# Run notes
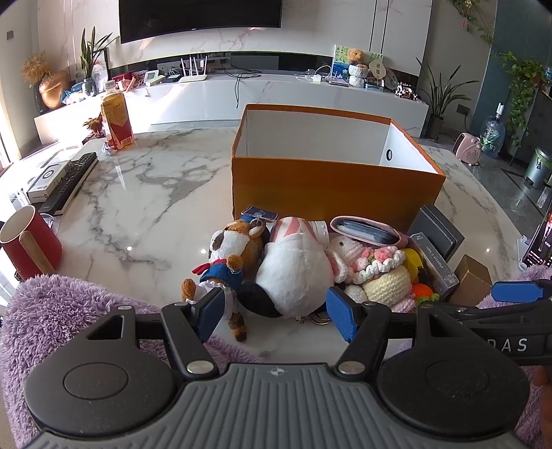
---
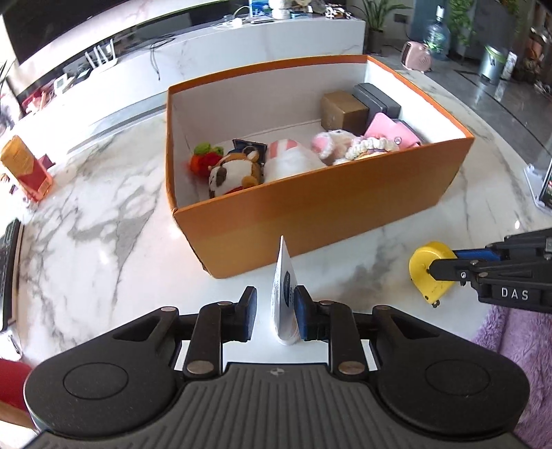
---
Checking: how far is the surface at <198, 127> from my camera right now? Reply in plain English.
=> I'd estimate 0.324 m.
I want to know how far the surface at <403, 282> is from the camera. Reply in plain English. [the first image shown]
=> I'd say 0.235 m.
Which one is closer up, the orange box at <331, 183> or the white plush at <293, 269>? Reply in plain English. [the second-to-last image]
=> The white plush is nearer the lens.
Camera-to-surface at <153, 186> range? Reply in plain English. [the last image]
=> 0.318 m from the camera.
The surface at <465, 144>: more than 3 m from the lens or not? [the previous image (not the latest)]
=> No
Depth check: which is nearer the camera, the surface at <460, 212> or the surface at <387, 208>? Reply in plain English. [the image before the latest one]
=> Should be the surface at <387, 208>.
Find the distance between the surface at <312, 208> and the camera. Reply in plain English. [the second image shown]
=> 0.198 m or so.
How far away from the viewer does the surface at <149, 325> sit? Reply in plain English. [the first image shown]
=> 0.085 m, roughly.
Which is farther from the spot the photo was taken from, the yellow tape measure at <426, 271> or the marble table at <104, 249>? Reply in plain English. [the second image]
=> The marble table lies farther out.
